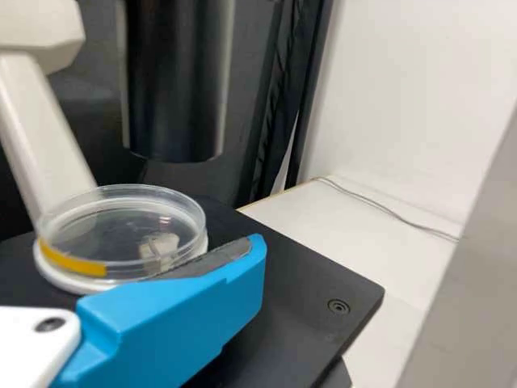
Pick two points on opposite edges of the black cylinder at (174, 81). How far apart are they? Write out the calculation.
Physical size ≈ 4.2 cm
Endpoints: (126, 81), (228, 81)
Size in pixels = 228 - 126 = 102 px
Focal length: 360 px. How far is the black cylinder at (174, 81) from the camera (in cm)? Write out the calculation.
Depth = focal length * physical size / size in pixels = 360 * 4.2 / 102 = 14.8 cm
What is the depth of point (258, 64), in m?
0.874
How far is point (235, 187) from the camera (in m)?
0.994
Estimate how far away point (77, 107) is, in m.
0.616
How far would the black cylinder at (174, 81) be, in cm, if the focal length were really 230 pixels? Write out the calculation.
Depth = focal length * physical size / size in pixels = 230 * 4.2 / 102 = 9.5 cm
